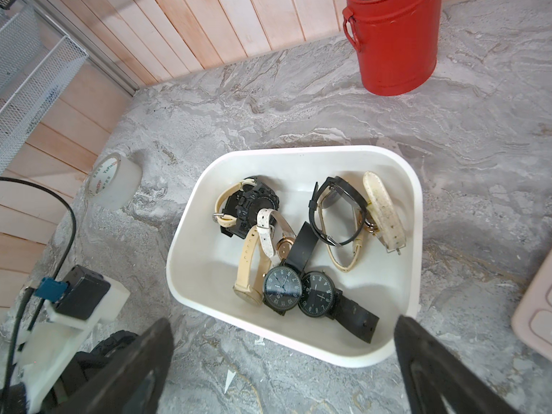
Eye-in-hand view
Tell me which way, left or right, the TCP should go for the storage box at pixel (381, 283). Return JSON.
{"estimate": "right"}
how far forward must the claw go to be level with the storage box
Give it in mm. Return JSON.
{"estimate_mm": 107}
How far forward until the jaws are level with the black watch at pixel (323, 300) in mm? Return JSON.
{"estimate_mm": 105}
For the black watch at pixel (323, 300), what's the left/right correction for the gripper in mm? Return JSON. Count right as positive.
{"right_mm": 34}
